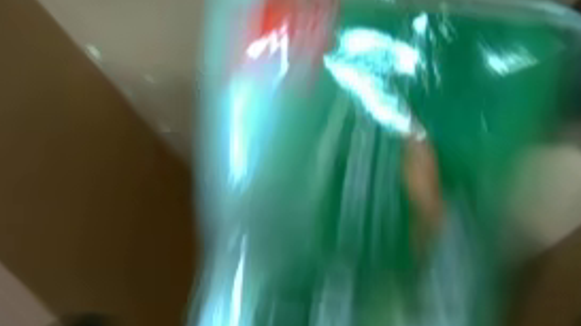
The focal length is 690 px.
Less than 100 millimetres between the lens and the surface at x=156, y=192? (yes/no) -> no
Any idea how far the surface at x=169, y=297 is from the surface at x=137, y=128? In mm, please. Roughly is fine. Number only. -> 61
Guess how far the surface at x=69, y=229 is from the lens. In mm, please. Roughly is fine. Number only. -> 151
